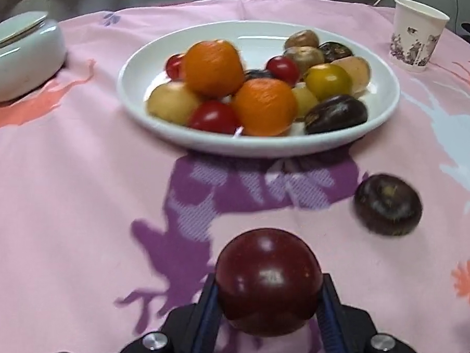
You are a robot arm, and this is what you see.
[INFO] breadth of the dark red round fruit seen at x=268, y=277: 3.6 cm
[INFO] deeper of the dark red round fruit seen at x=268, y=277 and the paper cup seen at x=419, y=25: The paper cup
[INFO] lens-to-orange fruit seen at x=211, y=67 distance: 19.5 cm
